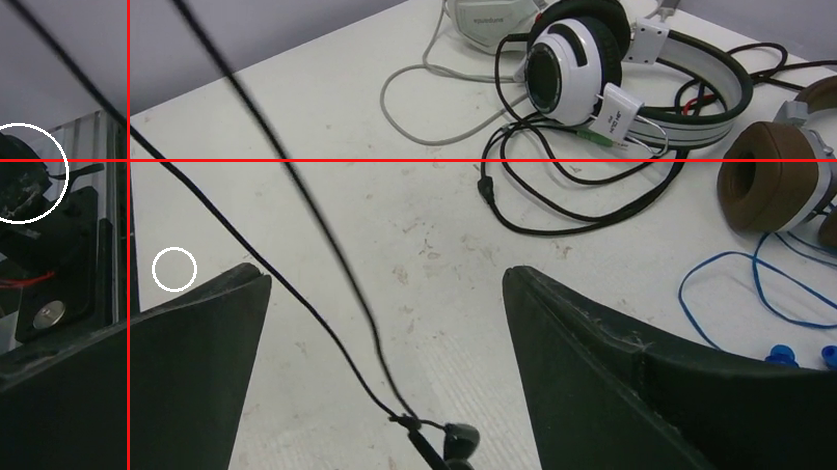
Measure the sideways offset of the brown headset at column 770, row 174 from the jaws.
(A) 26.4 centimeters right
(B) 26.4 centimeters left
A

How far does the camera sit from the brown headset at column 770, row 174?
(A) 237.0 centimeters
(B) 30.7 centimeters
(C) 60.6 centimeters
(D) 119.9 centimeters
B

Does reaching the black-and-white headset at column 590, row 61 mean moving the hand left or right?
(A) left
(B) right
B

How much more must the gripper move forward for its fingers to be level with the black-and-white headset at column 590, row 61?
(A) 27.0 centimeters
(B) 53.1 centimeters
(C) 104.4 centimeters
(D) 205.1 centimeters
A

